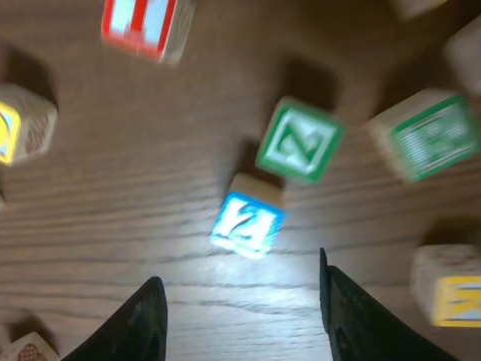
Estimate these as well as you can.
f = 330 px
Operator: Determine whether the blue-lettered wooden cube at (248, 227) is within 11 cm of the end-effector fingertips.
A) Yes
B) No
Robot: A
